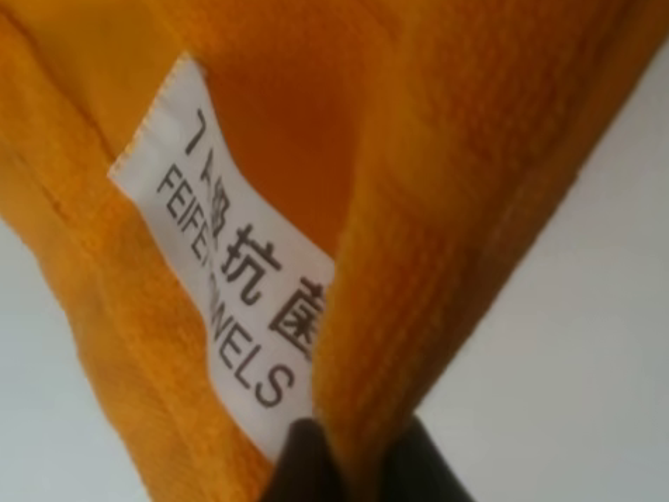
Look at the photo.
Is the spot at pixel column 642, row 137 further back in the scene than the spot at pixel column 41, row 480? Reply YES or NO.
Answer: NO.
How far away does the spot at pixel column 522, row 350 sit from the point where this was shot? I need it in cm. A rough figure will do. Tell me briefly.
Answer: About 22 cm.
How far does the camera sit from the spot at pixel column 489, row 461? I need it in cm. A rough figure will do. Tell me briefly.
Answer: Around 23 cm.
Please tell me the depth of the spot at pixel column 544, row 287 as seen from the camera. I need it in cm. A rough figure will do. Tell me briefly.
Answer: The depth is 22 cm.
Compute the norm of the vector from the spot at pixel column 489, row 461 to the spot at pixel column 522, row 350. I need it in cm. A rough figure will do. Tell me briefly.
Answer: About 3 cm, straight-line.
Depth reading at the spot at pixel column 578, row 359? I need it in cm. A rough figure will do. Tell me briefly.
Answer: Maybe 22 cm.
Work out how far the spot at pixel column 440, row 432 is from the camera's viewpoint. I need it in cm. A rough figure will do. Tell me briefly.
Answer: It's 23 cm away.
